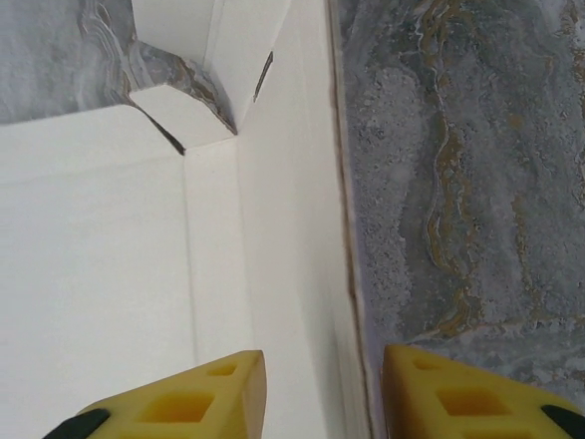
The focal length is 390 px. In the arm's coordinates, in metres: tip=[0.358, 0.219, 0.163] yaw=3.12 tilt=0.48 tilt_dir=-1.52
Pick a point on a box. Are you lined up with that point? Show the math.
Box: at (173, 242)
Spot straight below the gripper: (332, 287)
Error right in the image ≈ -0.096 m
Error up in the image ≈ 0.029 m
Image right, in the arm's axes = (cos(yaw), sin(yaw)) = (cos(3.12), sin(3.12)) = (-1.000, 0.022)
Image up, in the arm's axes = (-sin(yaw), cos(yaw)) = (-0.022, -1.000)
Move = error right * image right + error up * image up = -0.096 * (-1.000, 0.022) + 0.029 * (-0.022, -1.000) = (0.095, -0.031) m
New position = tip + move = (0.358, 0.219) + (0.095, -0.031) = (0.453, 0.188) m
Distance to move = sqrt(0.095^2 + (-0.031)^2) = 0.100 m
Lined up (within 0.02 m)? 0.100 >= 0.02, so no
